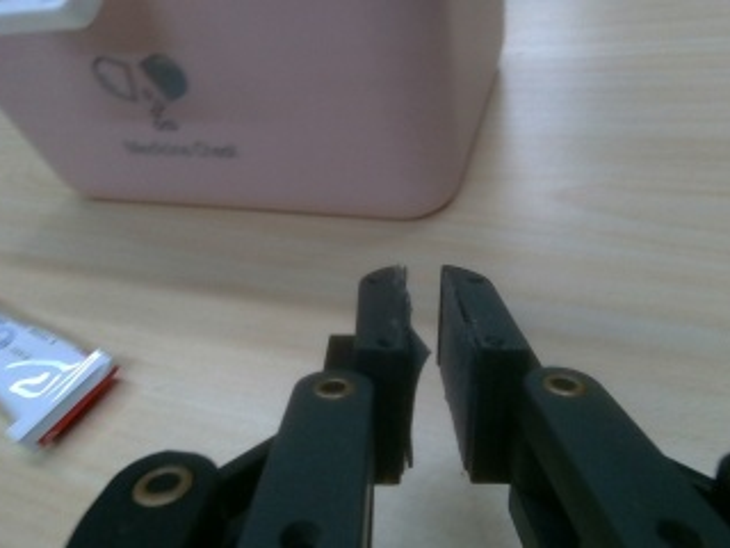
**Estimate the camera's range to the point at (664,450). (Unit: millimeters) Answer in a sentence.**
Along the camera's viewing axis, the point at (664,450) is 120mm out.

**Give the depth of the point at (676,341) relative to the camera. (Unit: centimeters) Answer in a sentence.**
Seen from the camera, the point at (676,341) lies at a depth of 13.8cm.

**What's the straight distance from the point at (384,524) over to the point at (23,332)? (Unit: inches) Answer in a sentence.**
The point at (384,524) and the point at (23,332) sit about 6.2in from each other.

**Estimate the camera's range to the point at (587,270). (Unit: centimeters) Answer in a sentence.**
Along the camera's viewing axis, the point at (587,270) is 16.2cm out.

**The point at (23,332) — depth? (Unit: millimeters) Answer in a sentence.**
From the viewpoint of this photo, the point at (23,332) is 192mm away.

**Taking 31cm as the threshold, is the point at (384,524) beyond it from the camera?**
No

